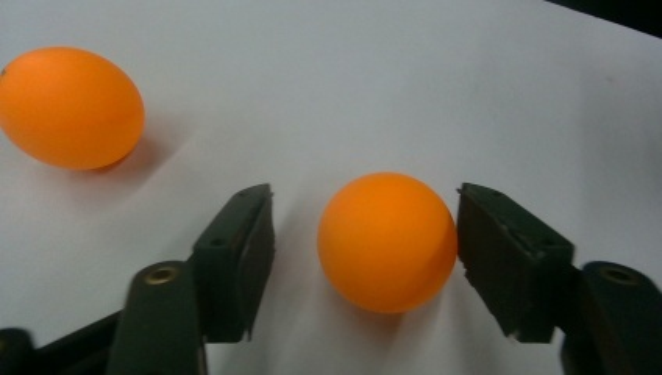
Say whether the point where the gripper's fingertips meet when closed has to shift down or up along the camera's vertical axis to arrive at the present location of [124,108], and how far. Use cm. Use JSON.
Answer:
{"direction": "up", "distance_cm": 3.4}

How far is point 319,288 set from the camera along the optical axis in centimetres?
11.1

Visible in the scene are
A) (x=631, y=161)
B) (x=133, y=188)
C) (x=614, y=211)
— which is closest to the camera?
(x=133, y=188)

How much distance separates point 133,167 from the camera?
0.424 ft

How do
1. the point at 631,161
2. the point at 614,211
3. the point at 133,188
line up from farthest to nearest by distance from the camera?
1. the point at 631,161
2. the point at 614,211
3. the point at 133,188

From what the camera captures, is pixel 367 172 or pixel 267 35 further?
pixel 267 35

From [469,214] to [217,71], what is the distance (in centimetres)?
13.8

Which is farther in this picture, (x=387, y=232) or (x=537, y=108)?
(x=537, y=108)

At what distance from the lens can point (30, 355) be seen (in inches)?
2.30

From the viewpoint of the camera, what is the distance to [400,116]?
166 millimetres

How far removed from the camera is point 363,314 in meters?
0.108

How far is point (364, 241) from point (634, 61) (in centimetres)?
25.9

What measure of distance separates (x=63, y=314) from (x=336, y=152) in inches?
4.22

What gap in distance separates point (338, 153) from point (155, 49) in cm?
11.2

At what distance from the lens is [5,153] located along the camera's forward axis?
0.126 meters

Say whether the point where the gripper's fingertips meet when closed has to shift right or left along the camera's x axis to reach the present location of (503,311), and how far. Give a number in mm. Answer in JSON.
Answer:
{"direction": "right", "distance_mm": 29}

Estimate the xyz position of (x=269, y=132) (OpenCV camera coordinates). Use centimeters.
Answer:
(-2.7, -2.4, 14.8)

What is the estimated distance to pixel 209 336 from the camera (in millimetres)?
70

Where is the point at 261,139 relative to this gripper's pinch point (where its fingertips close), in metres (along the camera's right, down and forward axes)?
(-0.040, -0.028, 0.032)

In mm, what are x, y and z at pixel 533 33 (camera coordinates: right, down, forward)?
(138, -106, 230)

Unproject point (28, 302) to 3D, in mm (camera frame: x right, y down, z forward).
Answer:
(-88, 33, 98)

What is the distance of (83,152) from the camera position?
108mm

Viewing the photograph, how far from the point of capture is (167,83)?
0.159m

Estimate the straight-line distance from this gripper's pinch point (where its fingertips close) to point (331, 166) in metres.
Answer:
0.034

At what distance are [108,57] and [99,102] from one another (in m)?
0.079

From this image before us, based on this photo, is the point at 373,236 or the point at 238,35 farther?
the point at 238,35

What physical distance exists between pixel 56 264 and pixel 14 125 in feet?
0.143
